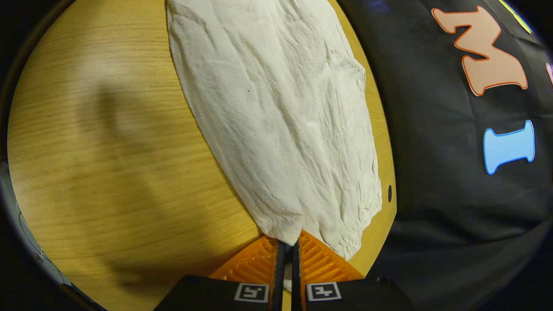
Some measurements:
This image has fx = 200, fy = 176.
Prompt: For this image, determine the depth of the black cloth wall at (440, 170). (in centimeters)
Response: Somewhere near 47.7 centimeters.

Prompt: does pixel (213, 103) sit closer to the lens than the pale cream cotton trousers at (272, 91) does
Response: Yes.

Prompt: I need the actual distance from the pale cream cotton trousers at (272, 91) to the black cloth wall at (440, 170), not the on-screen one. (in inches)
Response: About 25.9 inches apart.

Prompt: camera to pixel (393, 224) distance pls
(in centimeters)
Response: Estimated at 64.3 centimeters.

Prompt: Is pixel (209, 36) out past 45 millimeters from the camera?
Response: Yes.

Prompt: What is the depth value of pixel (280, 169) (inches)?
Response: It's roughly 5.8 inches from the lens.

